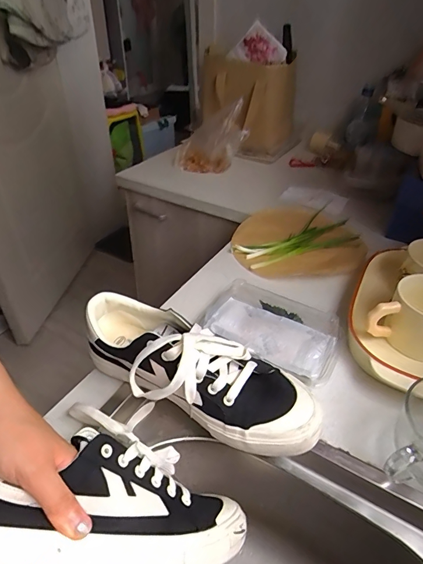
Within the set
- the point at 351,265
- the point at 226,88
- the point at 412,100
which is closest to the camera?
the point at 351,265

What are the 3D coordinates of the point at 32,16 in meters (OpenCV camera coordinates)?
(-0.545, -0.810, 1.152)

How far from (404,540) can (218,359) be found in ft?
0.753

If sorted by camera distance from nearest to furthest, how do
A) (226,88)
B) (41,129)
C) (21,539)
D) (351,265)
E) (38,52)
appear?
(21,539) < (351,265) < (226,88) < (38,52) < (41,129)

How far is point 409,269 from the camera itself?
0.537 m

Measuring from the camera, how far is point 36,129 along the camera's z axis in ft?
5.161

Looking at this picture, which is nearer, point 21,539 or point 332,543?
point 21,539

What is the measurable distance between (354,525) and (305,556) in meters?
0.112

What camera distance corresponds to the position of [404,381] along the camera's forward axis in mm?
409

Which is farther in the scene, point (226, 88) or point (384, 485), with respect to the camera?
point (226, 88)

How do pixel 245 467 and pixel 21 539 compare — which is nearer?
pixel 21 539

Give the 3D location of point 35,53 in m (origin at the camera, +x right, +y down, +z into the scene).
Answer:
(-0.633, -0.824, 1.360)

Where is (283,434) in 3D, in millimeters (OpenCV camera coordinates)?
(66, 141, 348)

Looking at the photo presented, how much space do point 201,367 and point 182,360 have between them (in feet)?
0.073

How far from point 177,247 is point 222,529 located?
74.0cm

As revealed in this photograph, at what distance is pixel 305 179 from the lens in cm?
98.8

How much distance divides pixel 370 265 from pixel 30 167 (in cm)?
142.4

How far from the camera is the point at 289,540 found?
44.0cm

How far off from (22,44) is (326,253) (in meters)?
1.312

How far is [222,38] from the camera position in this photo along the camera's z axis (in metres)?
1.243

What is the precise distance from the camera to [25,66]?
4.358 feet

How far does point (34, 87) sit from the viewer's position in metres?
1.520

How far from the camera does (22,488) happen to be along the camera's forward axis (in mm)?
279
